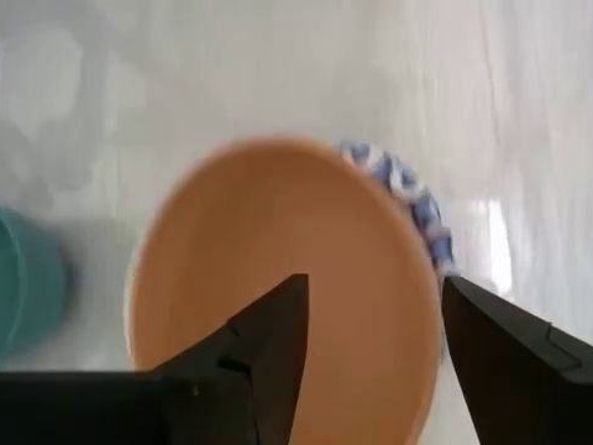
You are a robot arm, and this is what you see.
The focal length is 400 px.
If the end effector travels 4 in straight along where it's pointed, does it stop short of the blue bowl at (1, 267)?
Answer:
Yes.
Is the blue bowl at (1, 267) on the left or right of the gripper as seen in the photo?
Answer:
Left.
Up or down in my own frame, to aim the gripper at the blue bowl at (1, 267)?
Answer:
Down.
